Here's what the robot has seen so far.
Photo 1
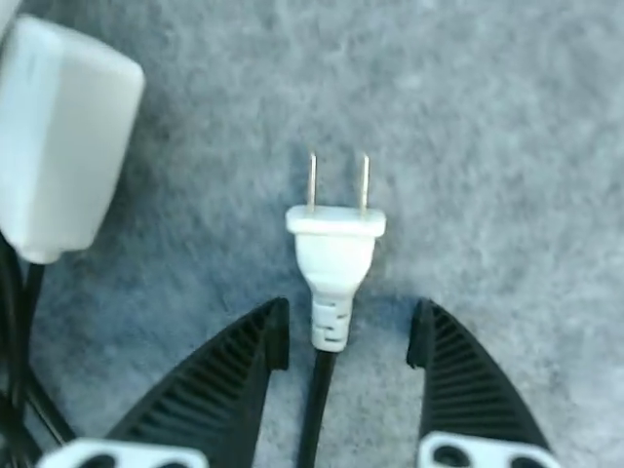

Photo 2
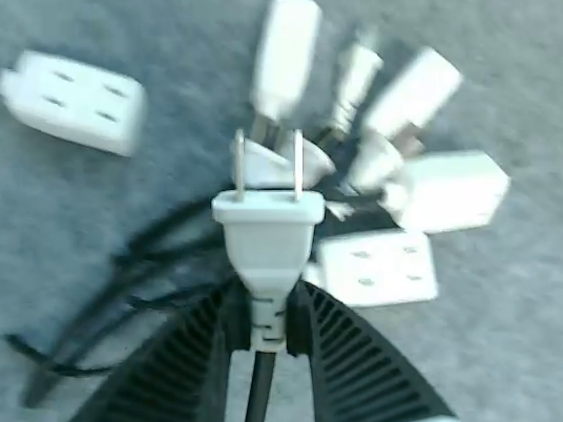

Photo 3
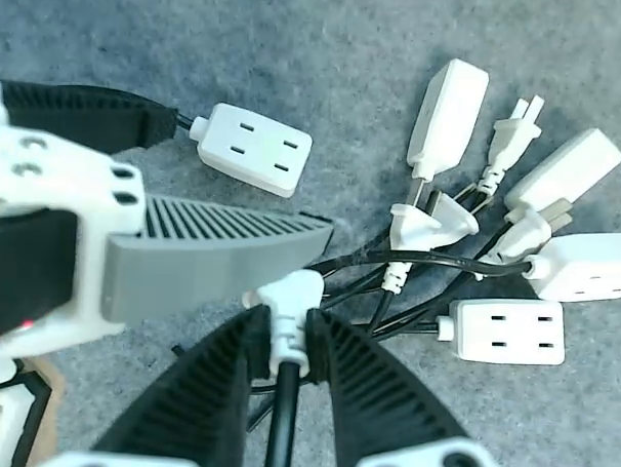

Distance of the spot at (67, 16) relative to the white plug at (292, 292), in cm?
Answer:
20.9
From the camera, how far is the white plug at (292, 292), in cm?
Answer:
13.6
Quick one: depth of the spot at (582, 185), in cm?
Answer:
21.1
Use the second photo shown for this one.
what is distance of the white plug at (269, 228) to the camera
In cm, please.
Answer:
11.4
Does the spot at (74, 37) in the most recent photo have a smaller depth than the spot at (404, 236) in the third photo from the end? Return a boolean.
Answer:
False
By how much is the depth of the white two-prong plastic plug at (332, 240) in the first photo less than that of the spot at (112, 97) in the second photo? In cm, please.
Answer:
7.8
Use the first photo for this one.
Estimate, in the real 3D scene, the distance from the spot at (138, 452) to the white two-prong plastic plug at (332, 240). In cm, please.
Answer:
6.7
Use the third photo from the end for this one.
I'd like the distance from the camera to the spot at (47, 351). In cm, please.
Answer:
15.3
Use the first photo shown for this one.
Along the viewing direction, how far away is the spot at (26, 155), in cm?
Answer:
10.1
